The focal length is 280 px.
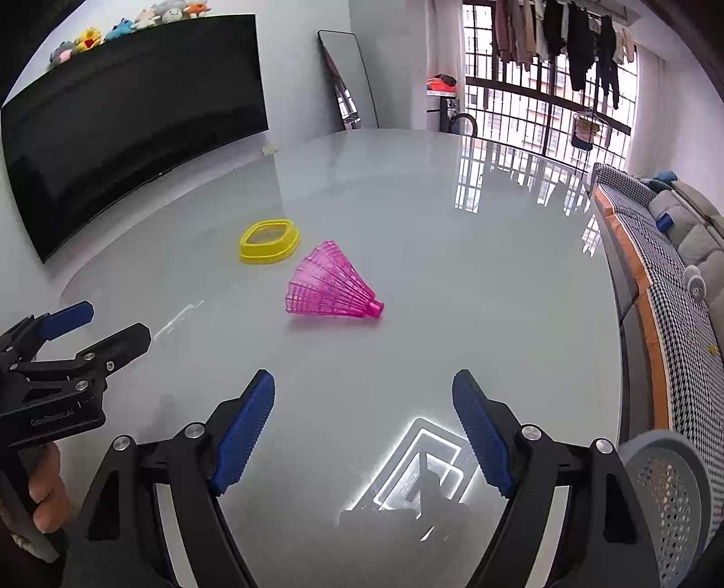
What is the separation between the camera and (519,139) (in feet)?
8.927

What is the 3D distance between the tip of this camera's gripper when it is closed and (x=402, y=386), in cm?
6.1

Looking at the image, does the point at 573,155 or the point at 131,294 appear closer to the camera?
the point at 131,294

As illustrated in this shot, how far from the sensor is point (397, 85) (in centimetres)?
168.6

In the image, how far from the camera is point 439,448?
0.492ft

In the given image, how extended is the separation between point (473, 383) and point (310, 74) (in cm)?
218.4

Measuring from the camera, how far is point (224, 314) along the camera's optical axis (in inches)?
9.40

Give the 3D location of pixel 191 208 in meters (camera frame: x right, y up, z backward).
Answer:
(-0.344, 0.199, -0.453)

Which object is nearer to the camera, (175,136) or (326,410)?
(326,410)

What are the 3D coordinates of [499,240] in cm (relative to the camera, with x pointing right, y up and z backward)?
(16.7, 8.3, -30.8)

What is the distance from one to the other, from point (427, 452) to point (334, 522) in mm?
70

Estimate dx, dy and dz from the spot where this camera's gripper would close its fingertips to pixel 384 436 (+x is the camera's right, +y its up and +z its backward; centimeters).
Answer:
(1.2, -4.3, -2.9)

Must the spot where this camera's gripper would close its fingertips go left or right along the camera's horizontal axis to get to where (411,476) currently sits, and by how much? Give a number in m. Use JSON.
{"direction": "right", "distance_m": 0.026}

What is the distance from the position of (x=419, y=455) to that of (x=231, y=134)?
1618 millimetres

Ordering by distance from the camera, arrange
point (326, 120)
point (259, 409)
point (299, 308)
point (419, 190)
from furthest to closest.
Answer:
point (326, 120) > point (419, 190) > point (299, 308) > point (259, 409)

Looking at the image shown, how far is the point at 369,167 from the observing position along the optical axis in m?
0.517

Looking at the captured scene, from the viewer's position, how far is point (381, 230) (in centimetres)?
32.7

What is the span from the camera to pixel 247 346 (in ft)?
0.694

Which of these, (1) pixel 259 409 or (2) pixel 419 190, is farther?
(2) pixel 419 190

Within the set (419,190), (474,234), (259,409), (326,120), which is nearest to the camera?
(259,409)

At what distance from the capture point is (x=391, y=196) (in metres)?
0.402

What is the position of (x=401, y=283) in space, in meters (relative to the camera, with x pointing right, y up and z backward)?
(0.035, 0.023, -0.256)

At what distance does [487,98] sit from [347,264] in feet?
12.868

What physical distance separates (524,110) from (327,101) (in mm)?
2621

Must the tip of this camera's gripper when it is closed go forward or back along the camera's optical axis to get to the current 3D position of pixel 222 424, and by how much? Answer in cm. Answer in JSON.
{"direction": "back", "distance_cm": 5.3}

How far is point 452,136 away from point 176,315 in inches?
38.79

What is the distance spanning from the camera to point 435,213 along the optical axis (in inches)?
14.08
